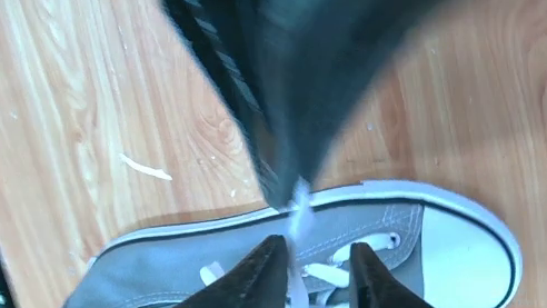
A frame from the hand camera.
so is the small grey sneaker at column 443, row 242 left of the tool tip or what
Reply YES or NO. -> NO
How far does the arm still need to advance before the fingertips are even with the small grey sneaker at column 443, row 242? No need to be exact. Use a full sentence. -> To be level with the small grey sneaker at column 443, row 242, the gripper must still advance 6cm.
